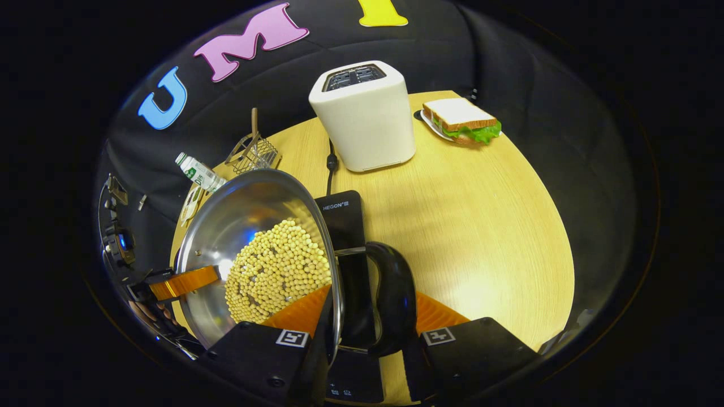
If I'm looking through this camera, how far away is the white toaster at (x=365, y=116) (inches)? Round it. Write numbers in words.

eight inches

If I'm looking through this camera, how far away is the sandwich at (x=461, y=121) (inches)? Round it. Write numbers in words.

nine inches

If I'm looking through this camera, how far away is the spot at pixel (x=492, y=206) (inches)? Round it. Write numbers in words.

eight inches

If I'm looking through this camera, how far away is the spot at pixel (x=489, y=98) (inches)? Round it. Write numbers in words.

nineteen inches

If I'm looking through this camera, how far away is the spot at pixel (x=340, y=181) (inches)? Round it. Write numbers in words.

twelve inches

